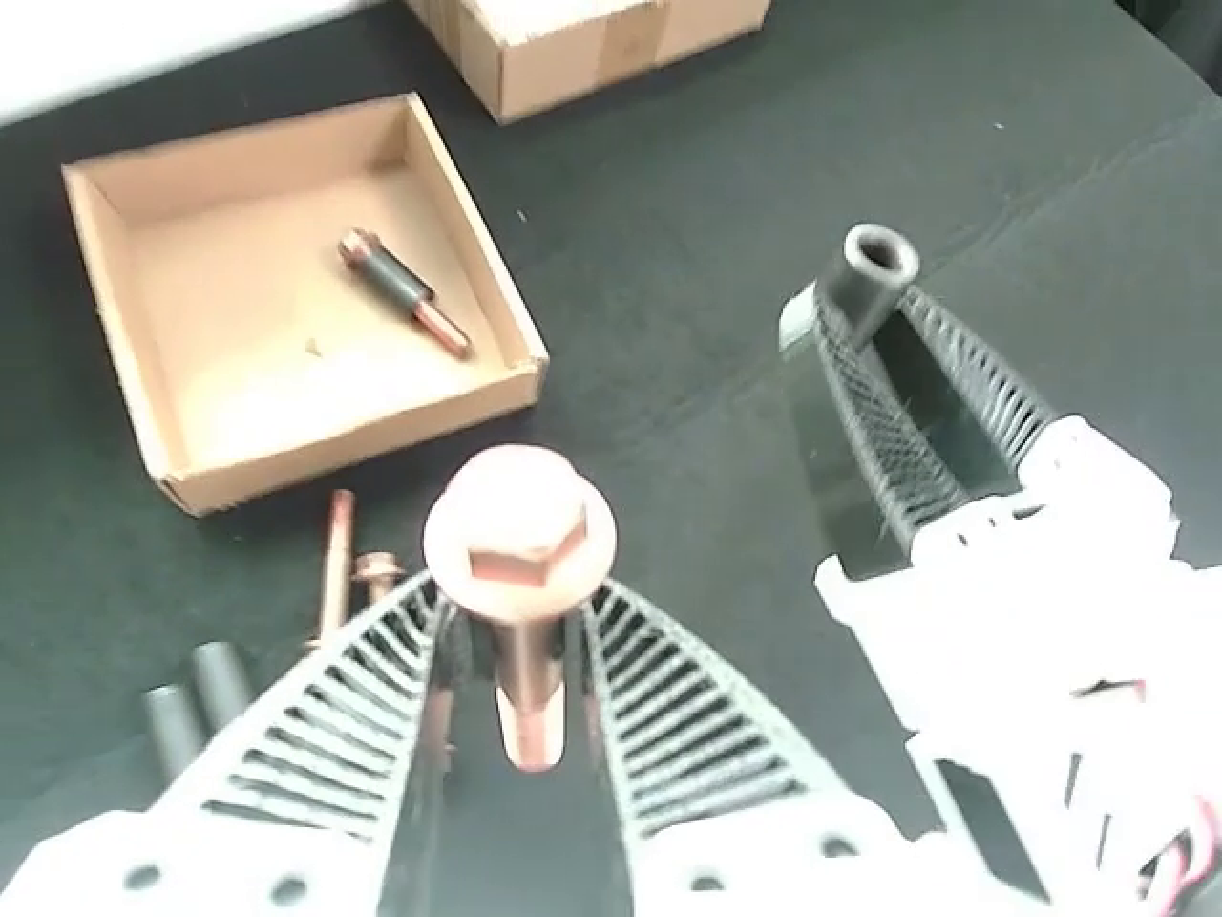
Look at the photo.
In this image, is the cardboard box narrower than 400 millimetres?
Yes.

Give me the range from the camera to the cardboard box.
368 millimetres.

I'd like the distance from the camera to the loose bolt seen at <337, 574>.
357 millimetres.

